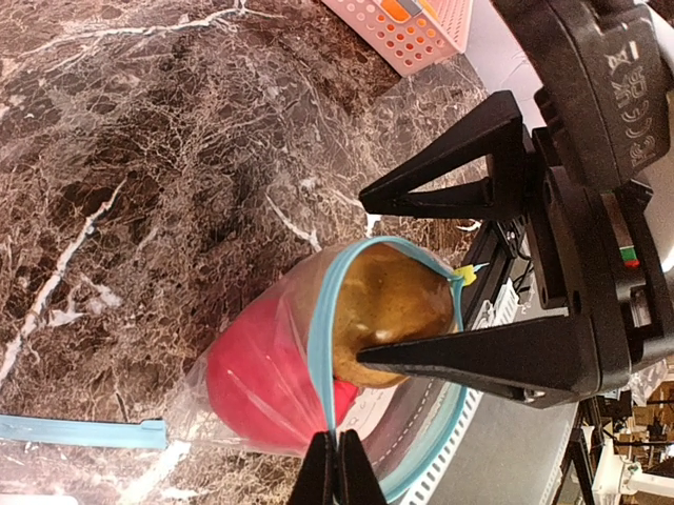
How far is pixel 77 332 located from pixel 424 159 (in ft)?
0.627

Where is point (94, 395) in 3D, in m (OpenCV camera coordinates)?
(-0.126, 0.076, 0.157)

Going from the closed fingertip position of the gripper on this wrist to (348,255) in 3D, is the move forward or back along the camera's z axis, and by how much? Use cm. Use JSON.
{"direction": "forward", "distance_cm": 3.8}

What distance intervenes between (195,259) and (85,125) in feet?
0.361

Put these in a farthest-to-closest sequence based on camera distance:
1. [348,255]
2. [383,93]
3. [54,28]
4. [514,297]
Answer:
[514,297]
[383,93]
[54,28]
[348,255]

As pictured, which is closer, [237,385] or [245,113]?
[237,385]

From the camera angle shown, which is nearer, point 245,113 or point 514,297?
point 245,113

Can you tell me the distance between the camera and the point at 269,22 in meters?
0.274

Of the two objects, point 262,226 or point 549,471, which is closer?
point 262,226

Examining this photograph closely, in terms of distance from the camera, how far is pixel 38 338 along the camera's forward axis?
5.68 inches

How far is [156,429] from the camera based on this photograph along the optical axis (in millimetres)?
171

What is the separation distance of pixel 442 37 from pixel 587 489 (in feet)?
3.244

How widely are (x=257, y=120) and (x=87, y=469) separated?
255 mm

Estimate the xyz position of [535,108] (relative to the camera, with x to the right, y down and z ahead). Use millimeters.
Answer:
(392, -274, 567)

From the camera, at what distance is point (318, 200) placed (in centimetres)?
27.2

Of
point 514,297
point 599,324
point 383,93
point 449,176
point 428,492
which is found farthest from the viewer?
point 514,297

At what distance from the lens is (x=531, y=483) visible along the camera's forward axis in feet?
1.372

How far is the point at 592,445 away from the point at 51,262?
102.0cm

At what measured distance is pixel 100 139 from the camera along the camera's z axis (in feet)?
0.593

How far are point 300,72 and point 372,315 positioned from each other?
0.789 ft

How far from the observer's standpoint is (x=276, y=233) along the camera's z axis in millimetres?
245

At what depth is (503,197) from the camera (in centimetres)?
15.1

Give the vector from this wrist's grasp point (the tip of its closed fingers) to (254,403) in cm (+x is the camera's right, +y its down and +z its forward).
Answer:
(-3.4, 0.9, 5.0)

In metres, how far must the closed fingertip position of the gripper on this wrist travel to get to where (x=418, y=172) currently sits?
0.104

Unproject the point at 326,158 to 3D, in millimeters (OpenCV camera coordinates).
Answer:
(-1, -77, 285)

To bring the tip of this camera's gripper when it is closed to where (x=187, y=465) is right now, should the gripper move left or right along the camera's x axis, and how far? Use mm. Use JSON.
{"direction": "left", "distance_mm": 85}

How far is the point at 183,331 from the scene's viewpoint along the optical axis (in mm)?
195
